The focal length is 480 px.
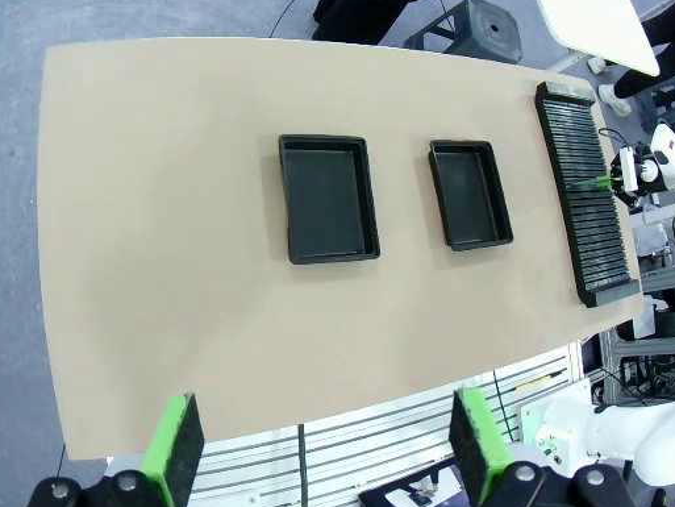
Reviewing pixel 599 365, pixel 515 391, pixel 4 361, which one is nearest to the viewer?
pixel 515 391

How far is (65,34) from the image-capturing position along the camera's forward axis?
137.9 centimetres

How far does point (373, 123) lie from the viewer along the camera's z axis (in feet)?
2.51

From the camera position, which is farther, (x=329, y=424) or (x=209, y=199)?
(x=329, y=424)

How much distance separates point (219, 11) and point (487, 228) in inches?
55.05

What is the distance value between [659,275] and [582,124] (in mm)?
1245

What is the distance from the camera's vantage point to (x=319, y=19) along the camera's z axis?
5.612 ft

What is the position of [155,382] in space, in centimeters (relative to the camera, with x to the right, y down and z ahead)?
(-23.7, 16.9, 57.5)

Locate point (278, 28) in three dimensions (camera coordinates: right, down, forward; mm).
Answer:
(-228, -884, 1711)

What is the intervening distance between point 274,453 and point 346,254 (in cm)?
36.2

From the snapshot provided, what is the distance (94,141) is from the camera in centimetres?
58.9

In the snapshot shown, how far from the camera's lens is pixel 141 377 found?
0.57 meters

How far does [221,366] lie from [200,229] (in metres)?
0.19

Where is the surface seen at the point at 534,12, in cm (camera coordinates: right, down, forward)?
(117.1, -141.7, 238.2)

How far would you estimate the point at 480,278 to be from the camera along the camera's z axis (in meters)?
0.80

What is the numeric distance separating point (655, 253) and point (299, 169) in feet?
8.28

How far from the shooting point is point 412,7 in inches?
79.09

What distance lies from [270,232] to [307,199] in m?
0.08

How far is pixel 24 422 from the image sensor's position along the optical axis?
116.8cm

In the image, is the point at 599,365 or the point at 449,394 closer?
the point at 449,394

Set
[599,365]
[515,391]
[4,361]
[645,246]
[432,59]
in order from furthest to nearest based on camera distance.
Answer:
[645,246] → [599,365] → [4,361] → [515,391] → [432,59]

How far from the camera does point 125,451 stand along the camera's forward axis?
54.4 centimetres

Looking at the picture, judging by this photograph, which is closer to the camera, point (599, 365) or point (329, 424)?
point (329, 424)
